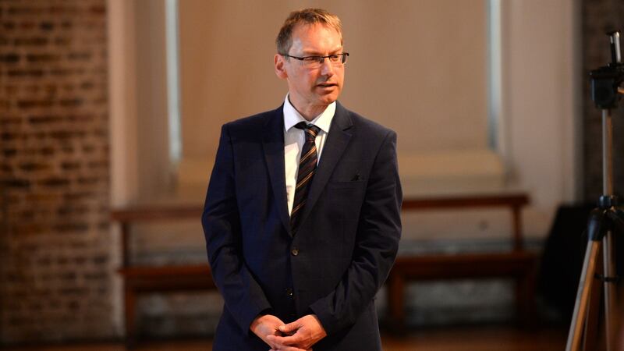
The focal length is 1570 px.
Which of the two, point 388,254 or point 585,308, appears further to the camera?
point 585,308

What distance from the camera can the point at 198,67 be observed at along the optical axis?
10.8 m

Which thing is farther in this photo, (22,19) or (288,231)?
(22,19)

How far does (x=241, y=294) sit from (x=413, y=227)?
22.1 feet

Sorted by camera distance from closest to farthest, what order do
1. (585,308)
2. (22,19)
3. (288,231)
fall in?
(288,231) → (585,308) → (22,19)

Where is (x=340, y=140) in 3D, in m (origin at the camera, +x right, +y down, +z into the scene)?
(0.08, -0.09, 4.16)

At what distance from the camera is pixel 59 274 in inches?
401

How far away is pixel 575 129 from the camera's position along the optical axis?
10.6 m

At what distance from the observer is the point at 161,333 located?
34.2 feet

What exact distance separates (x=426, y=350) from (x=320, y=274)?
17.5 ft

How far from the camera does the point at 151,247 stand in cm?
1045

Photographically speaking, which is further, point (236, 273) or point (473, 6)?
point (473, 6)

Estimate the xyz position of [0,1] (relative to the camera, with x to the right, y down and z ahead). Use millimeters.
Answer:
(-1987, -1111, 10016)

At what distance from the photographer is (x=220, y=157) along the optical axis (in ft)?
14.0

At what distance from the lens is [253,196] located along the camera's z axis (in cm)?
412

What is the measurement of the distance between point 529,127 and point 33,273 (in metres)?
3.48

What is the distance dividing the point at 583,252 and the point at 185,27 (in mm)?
5976

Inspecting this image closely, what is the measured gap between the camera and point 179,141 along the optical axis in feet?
35.9

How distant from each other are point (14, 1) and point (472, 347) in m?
3.63

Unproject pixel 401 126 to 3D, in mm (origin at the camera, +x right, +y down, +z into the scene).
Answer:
(626, -342, 11016)

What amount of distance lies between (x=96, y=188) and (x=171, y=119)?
0.96 m

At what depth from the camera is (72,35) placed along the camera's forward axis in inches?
397

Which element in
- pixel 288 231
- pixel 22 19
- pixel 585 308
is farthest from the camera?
pixel 22 19
